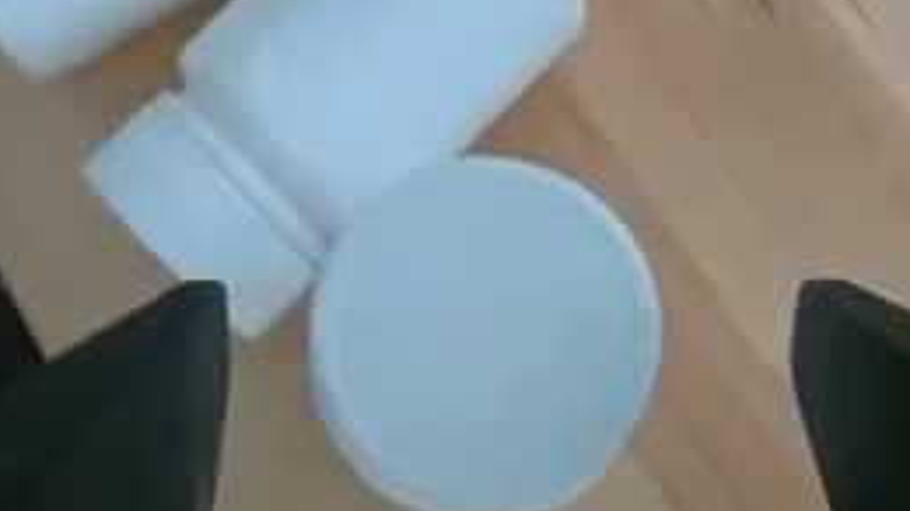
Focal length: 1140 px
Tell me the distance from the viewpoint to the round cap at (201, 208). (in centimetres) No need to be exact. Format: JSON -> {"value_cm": 15}
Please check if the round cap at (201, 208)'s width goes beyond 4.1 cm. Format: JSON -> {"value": false}
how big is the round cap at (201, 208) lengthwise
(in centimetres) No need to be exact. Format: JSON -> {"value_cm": 3}
